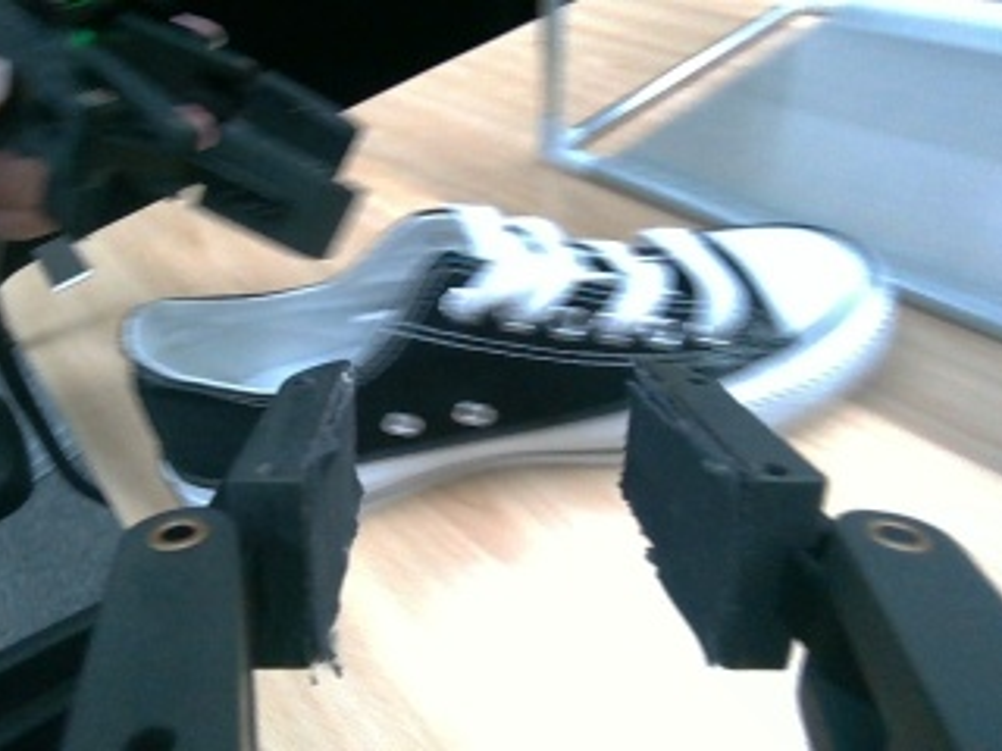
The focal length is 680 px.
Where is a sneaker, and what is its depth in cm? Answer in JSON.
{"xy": [493, 317], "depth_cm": 19.3}
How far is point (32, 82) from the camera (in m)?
0.161
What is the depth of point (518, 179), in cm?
37.1
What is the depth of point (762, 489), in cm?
6.9
